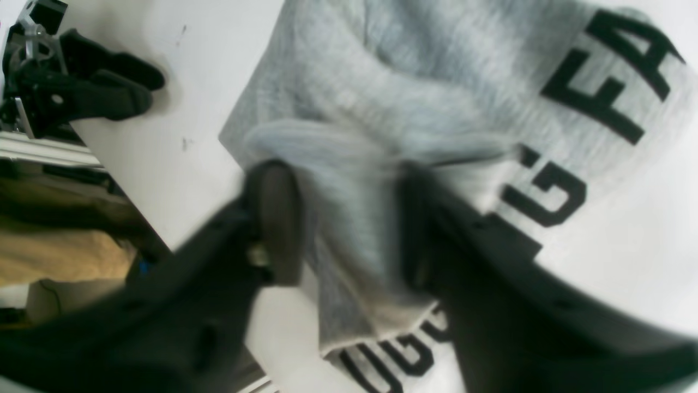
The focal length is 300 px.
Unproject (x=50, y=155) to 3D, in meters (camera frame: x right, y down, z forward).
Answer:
(-0.780, -0.109, 0.769)

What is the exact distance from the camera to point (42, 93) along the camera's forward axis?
238 mm

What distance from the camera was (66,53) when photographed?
0.275m

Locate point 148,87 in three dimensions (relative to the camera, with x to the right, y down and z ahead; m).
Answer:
(-0.210, -0.114, 0.309)

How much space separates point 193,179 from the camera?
293 mm

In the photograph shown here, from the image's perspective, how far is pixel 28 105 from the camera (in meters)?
0.240

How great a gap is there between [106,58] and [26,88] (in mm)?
73

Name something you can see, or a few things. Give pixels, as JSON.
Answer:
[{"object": "T-shirt", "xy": [437, 71]}]

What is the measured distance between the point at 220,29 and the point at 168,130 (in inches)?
4.61

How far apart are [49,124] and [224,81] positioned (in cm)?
15.1

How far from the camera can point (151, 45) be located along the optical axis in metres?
0.340

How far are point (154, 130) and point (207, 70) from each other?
0.096 metres

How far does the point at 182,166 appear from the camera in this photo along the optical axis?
30.2 cm

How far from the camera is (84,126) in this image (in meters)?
0.394

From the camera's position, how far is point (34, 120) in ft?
0.810
